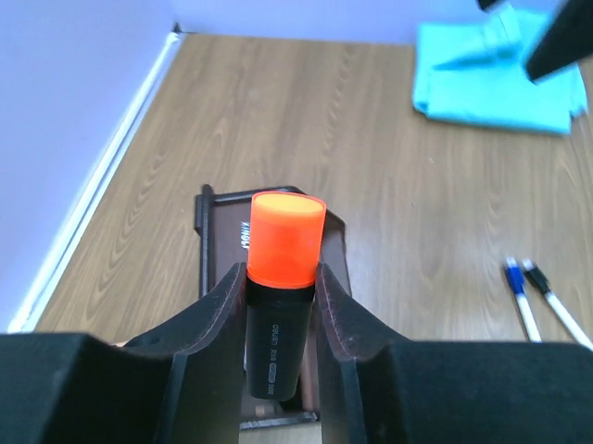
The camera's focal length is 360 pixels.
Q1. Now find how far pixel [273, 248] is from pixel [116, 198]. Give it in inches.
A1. I get 17.9 in.

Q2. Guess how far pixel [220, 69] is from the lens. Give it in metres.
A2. Maybe 0.587 m.

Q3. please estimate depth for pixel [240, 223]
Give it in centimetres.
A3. It's 31.0 cm away.

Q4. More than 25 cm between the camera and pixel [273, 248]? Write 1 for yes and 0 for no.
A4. 0

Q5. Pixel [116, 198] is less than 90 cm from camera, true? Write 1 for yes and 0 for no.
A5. 1

